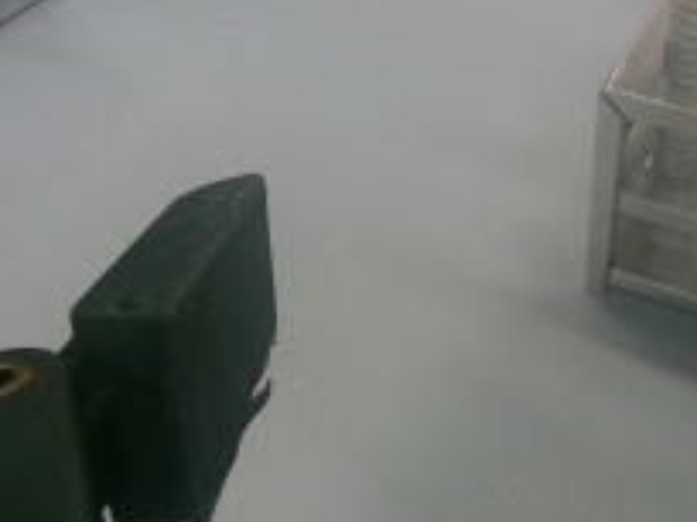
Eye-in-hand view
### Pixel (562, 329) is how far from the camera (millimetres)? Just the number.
202

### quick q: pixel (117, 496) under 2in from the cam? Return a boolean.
false

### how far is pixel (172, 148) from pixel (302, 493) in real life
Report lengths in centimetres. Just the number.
14.6

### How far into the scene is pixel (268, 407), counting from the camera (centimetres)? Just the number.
20.5

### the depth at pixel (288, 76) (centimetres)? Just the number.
29.8

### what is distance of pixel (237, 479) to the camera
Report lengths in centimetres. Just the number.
19.3

